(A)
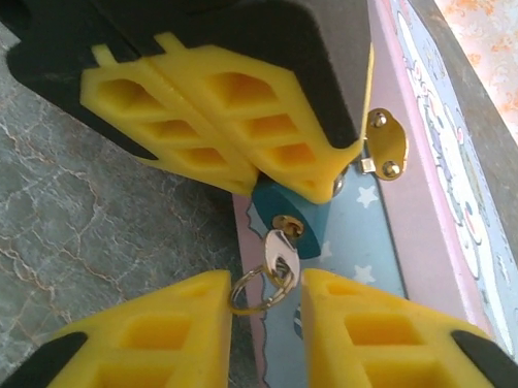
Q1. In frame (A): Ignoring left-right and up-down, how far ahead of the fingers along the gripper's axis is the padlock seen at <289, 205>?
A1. 10 mm

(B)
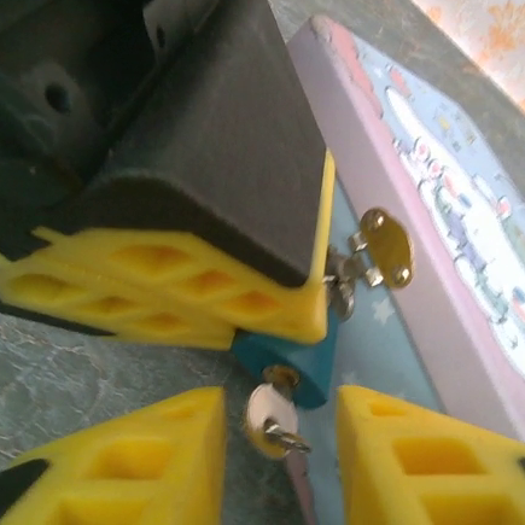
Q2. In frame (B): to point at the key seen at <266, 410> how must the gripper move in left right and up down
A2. Left: 3 mm, then down: 1 mm

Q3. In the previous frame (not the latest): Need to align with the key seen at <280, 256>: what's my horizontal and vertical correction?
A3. Right: 3 mm, then up: 6 mm

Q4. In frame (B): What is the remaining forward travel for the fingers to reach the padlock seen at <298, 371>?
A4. 7 mm

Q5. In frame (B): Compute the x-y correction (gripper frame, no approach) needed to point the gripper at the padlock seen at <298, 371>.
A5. Right: 3 mm, then up: 3 mm

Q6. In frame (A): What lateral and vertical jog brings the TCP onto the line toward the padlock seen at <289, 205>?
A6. Right: 5 mm, then up: 16 mm

